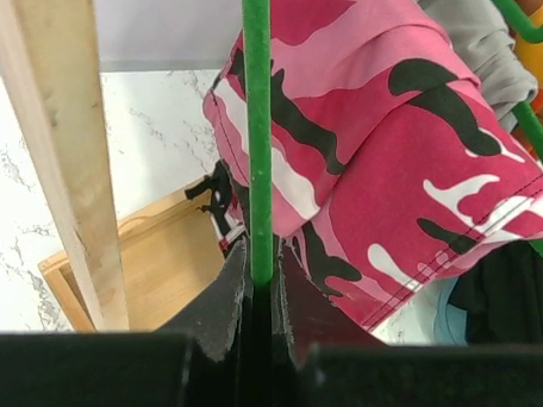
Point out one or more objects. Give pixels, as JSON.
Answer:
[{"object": "green hanger", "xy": [256, 85]}]

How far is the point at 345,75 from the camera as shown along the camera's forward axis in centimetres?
30.8

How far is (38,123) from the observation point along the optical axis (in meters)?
0.134

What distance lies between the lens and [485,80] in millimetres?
314

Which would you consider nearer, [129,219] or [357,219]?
[357,219]

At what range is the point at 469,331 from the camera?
23.42 inches

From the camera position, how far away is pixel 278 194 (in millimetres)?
398

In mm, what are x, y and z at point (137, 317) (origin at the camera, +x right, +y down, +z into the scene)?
(-151, 128, 525)

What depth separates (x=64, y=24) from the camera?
0.104 m

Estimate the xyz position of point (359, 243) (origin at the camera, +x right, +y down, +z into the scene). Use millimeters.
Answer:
(61, 28, 326)

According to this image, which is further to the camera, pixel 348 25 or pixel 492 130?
pixel 348 25

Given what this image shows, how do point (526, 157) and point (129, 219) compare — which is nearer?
point (526, 157)

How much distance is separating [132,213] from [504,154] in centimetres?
40.1

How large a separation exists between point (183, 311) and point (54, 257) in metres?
0.450

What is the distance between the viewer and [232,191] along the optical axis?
1.536 feet

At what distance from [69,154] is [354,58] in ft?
0.694

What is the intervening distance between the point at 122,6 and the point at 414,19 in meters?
0.475

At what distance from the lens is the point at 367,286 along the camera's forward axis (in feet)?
1.104
